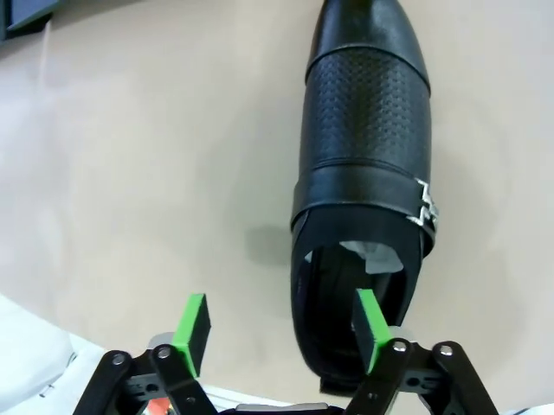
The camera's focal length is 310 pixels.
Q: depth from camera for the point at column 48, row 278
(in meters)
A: Roughly 0.341 m from the viewpoint.
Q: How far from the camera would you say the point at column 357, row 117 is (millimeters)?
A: Its depth is about 158 mm.
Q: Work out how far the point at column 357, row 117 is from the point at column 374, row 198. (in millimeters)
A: approx 46 mm
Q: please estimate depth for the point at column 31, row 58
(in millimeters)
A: 265 mm.
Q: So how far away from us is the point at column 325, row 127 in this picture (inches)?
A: Looks like 6.5 in.
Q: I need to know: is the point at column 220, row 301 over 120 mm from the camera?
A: Yep
